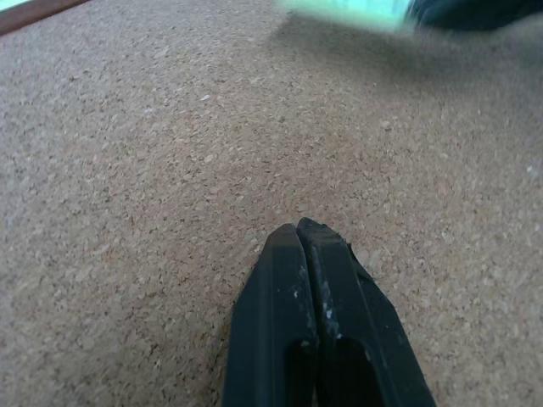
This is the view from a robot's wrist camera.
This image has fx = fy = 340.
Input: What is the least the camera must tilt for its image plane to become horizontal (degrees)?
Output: 36
